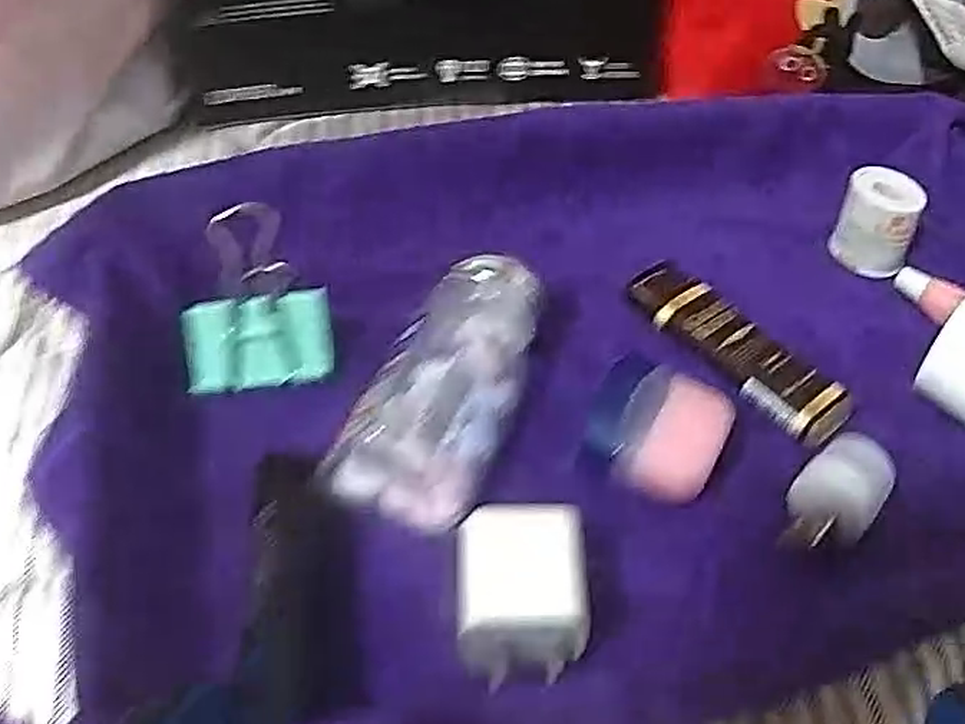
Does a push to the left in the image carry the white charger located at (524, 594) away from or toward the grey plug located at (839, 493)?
away from

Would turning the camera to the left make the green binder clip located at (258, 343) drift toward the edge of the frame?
no

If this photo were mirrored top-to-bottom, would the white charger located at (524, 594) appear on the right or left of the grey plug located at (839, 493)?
left

